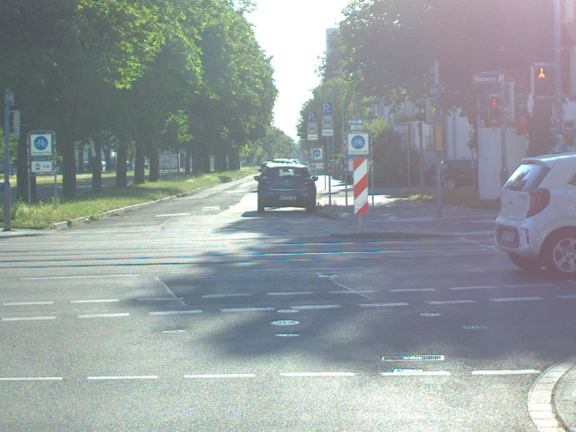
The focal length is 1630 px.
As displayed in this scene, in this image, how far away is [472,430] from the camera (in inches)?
371

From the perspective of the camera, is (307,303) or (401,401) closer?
(401,401)

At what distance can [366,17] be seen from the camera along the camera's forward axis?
196ft

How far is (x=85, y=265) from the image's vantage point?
22.0 m

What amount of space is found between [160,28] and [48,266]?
127 feet

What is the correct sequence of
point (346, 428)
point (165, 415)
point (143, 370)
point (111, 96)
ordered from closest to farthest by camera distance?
point (346, 428) → point (165, 415) → point (143, 370) → point (111, 96)

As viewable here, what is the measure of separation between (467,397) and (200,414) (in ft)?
6.13

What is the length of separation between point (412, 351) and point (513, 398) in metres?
2.39

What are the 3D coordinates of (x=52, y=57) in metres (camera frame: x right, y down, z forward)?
(-6.61, -4.44, 45.84)

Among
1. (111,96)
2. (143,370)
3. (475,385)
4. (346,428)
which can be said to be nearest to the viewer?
(346,428)

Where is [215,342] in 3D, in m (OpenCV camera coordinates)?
(-0.61, 1.06, 13.76)

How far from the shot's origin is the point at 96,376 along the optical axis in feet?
38.7

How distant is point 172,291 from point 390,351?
566 centimetres

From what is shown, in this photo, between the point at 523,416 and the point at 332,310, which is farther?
the point at 332,310

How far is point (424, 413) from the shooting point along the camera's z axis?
33.0ft

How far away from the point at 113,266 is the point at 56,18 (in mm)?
22575

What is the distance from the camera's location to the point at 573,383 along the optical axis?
37.1 ft

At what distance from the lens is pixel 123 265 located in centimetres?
2159

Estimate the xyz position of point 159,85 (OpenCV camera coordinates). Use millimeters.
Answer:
(-5658, -5713, 71829)

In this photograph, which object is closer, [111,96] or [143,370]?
[143,370]

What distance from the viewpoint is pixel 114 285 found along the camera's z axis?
18.8m

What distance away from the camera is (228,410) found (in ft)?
32.9

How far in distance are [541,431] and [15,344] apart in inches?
226
